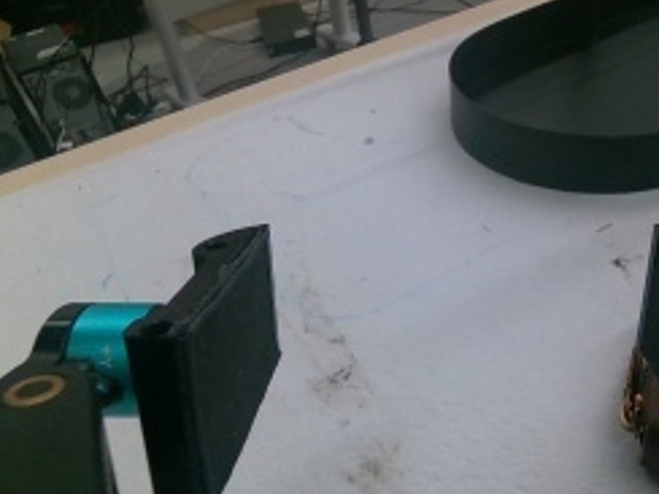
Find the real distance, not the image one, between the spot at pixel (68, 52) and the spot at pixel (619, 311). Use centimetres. Roughly 159.5 cm in a straight line.
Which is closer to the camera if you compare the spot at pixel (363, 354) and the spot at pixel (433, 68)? Closer: the spot at pixel (363, 354)
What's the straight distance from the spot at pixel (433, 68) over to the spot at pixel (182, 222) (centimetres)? 19.5 cm or so.
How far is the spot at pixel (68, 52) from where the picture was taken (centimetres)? The depth is 153.0 cm.
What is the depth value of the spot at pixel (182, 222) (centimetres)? I'd estimate 30.2 cm.
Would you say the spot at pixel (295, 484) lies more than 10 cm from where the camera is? Yep.
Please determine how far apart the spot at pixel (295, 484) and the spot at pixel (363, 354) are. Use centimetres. Roughly 5.2 cm in a straight line.
